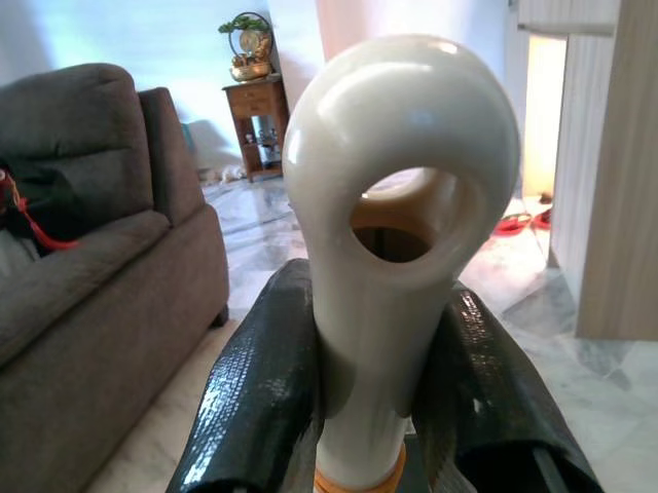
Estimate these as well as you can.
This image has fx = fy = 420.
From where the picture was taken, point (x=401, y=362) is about 7 centimetres away.
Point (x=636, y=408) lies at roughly 93 centimetres from the camera.
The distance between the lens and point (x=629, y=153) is 91 centimetres.
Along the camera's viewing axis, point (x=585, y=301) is 110 centimetres out.
